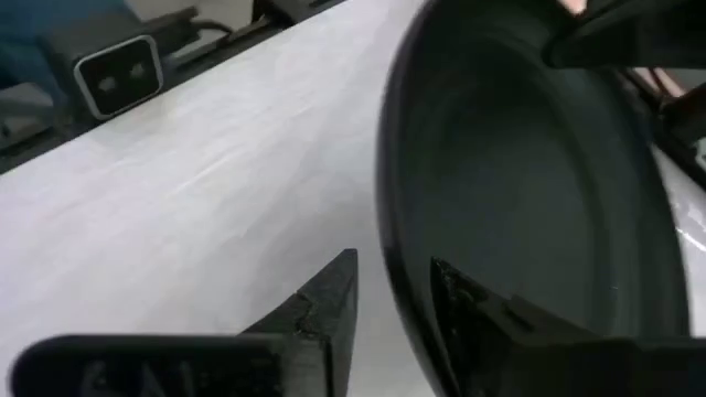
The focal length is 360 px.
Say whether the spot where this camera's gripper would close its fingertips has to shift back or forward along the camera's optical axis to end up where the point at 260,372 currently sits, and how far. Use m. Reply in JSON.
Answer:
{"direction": "back", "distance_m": 0.072}

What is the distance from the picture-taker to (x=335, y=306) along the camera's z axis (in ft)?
0.228

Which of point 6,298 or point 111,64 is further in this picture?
point 111,64

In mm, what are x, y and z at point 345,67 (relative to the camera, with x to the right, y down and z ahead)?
(-8, -109, 296)

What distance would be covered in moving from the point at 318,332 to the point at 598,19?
18.8cm

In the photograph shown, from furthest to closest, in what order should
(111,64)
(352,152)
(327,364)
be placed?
(352,152) → (111,64) → (327,364)

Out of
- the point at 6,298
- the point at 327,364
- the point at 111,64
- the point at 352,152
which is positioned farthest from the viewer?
the point at 352,152

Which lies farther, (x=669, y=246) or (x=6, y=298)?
(x=669, y=246)

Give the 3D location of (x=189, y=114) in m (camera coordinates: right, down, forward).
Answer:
(-0.107, -0.055, 0.228)

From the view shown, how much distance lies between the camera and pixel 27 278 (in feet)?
0.541

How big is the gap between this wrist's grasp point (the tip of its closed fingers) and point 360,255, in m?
0.123

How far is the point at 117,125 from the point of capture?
209mm

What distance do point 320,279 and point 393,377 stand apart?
6.01 inches

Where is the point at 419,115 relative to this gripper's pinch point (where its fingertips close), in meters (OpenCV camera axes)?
(0.016, -0.053, 0.037)

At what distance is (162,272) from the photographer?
0.610 ft

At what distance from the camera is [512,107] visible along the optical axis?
0.185m

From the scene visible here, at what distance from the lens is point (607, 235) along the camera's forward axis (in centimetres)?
20.2

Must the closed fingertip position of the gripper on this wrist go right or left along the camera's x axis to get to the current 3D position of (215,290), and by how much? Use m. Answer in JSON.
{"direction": "left", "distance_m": 0.086}

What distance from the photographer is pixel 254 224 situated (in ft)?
0.702

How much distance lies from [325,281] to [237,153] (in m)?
0.171

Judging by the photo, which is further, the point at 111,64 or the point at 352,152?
the point at 352,152

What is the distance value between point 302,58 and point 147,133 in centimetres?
13.0

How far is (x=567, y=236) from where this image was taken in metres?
0.190

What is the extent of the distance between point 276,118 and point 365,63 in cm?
10.5

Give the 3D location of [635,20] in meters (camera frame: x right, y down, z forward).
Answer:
(0.124, -0.080, 0.157)

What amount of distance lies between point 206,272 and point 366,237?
100 mm

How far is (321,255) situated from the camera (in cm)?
22.1
